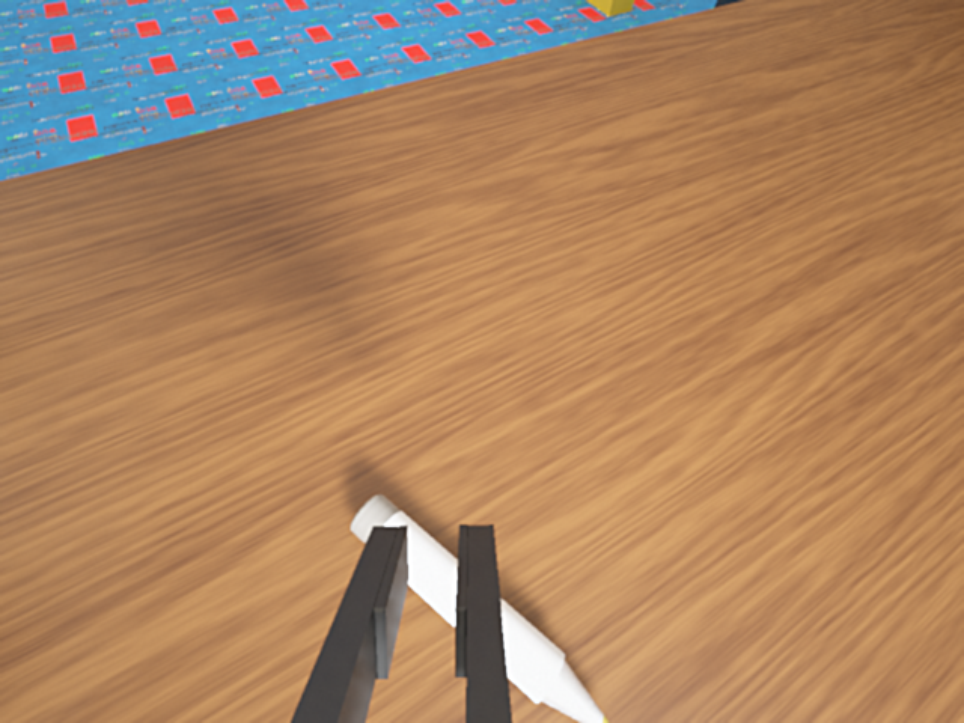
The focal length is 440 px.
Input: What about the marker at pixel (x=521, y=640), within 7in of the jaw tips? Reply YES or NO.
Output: YES
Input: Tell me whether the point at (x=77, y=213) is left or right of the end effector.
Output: My answer: left.
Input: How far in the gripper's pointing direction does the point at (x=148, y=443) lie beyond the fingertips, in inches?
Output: That'd be 3.9in.
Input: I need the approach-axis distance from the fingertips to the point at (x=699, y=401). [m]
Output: Approx. 0.122m.
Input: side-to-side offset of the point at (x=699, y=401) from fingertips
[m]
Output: About 0.133m right.
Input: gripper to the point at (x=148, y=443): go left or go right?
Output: Should be left.
